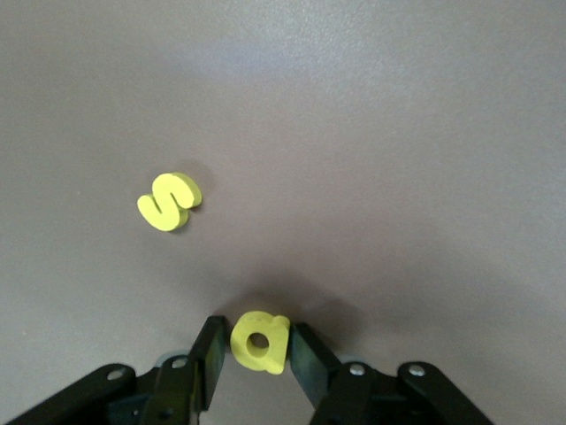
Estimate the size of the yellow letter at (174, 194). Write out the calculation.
True span ≈ 2.6 cm
Edge pixels: (150, 224), (189, 178)
Apparent span = √((189 − 150)² + (224 − 178)²) = 60 px
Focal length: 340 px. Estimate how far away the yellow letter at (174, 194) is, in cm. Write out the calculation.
Depth = focal length × true span / apparent span = 340 × 2.6 / 60 = 14.7 cm
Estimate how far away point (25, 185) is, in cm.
16.1
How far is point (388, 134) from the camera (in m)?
0.131
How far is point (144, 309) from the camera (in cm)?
16.2
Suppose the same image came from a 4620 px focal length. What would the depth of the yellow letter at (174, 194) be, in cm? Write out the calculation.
Depth = focal length × true span / apparent span = 4620 × 2.6 / 60 = 200.2 cm
